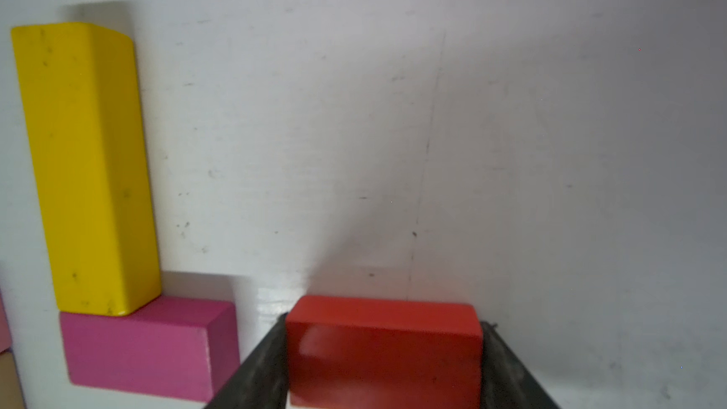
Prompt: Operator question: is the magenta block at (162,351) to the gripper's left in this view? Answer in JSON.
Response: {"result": true}

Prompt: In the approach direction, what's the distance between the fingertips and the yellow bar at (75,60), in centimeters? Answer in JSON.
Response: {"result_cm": 3.1}

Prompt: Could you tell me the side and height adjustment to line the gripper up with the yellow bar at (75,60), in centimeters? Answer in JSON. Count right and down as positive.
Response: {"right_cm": -9.9, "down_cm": -7.9}

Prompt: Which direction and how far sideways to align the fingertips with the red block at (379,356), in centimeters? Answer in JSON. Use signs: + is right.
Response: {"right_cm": -0.4}

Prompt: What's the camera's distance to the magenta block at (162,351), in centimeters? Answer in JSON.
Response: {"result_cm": 9.8}

